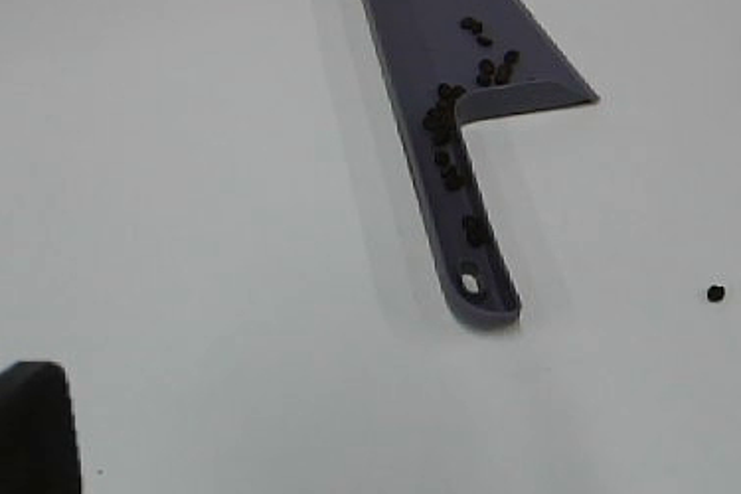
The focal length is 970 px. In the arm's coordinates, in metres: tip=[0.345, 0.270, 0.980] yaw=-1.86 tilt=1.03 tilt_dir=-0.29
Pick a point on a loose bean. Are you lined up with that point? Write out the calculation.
Loose bean: pixel (716, 295)
Where the gripper would land if it went straight down: below the picture
Error right in the picture ≈ 0.137 m
Error up in the picture ≈ 0.177 m
Picture right, in the arm's axes = (cos(yaw), sin(yaw)) = (cos(-1.86), sin(-1.86)) = (-0.285, -0.958)
Picture up, in the arm's axes = (-sin(yaw), cos(yaw)) = (0.958, -0.285)
Move = error right · picture right + error up · picture up = 0.137 · (-0.285, -0.958) + 0.177 · (0.958, -0.285) = (0.131, -0.182) m
New position = tip + move = (0.345, 0.270) + (0.131, -0.182) = (0.476, 0.088) m
Distance to move = √(0.131² + (-0.182)²) = 0.224 m
Lined up (within 0.02 m)? 0.224 ≥ 0.02, so no
